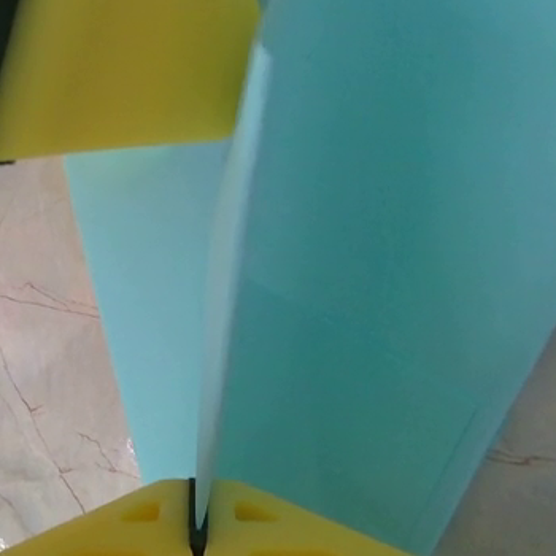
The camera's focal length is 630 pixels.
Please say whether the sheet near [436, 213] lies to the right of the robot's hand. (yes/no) yes
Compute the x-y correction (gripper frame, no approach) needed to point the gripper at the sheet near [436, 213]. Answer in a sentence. To center the sheet near [436, 213] on the tool axis, the gripper moves 3.4cm to the right and 4.1cm up.
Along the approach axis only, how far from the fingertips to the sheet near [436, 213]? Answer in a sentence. The along-axis distance from the fingertips to the sheet near [436, 213] works out to 1.7cm.
